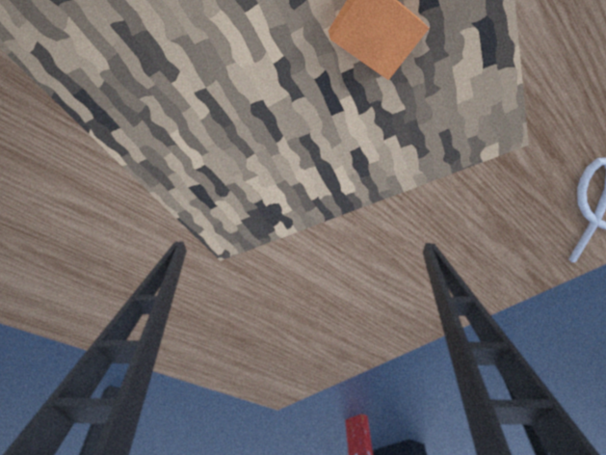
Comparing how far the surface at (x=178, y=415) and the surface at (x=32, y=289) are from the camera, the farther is the surface at (x=178, y=415).
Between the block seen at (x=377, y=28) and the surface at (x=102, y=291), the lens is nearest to the block seen at (x=377, y=28).
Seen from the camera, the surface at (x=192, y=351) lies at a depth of 0.500 m.
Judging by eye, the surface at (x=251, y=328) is 0.460 m from the camera.
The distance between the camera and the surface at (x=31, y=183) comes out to 0.298 m.
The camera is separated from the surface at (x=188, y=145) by 0.274 m.
